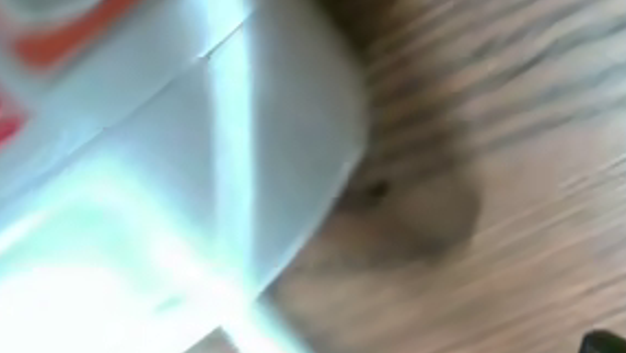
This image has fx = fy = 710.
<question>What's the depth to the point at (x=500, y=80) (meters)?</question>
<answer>I'd estimate 0.105 meters.</answer>
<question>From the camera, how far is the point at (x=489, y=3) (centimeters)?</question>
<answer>I'd estimate 9.8 centimeters.</answer>
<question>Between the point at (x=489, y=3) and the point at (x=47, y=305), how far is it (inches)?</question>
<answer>roughly 2.8 inches</answer>
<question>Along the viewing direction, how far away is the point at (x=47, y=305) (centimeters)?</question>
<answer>Estimated at 9.2 centimeters.</answer>
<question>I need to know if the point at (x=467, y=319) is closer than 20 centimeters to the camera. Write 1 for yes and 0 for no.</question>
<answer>1</answer>
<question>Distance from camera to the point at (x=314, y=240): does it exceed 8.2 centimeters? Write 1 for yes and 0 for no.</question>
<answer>1</answer>
